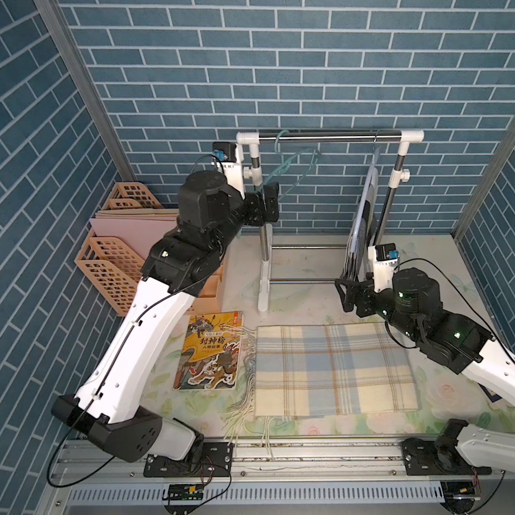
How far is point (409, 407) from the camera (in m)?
0.827
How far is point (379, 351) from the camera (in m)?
0.918
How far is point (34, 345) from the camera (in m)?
0.679
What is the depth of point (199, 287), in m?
0.457
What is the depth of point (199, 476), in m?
0.727
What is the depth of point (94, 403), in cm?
38.6
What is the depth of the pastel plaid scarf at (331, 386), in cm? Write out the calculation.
True size ≈ 45.7 cm
Opposite edges: (246, 389), (416, 383)
Apparent size = √((416 − 246)² + (389 − 383)²) = 170 px
Focal length ≈ 320 px
Distance = focal length × true size ÷ apparent size = 320 × 45.7 ÷ 170 = 86.0 cm
